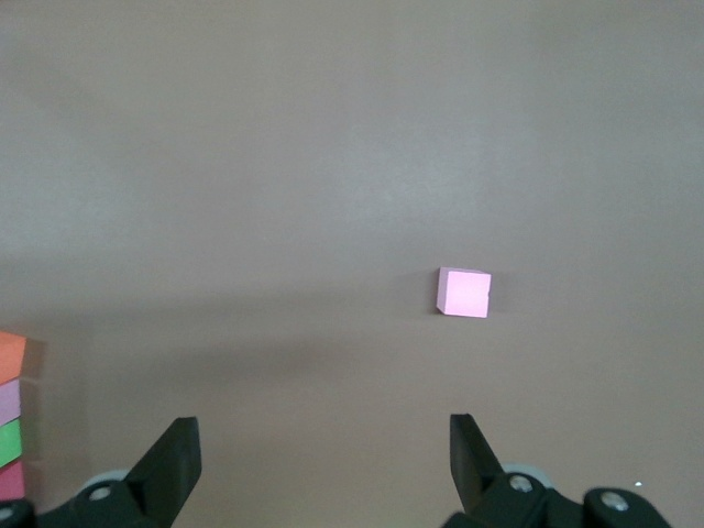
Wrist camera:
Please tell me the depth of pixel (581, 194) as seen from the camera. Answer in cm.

64.0 centimeters.

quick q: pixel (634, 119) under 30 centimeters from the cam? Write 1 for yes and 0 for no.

0

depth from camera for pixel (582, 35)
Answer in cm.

61.6 centimeters.

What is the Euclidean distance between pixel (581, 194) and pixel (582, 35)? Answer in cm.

23.0 centimeters.

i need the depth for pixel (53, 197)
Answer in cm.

64.0 centimeters.

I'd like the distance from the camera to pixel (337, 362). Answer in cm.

66.5 centimeters.

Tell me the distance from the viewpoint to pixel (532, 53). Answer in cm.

61.9 centimeters.

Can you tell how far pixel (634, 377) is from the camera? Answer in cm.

66.8 centimeters.

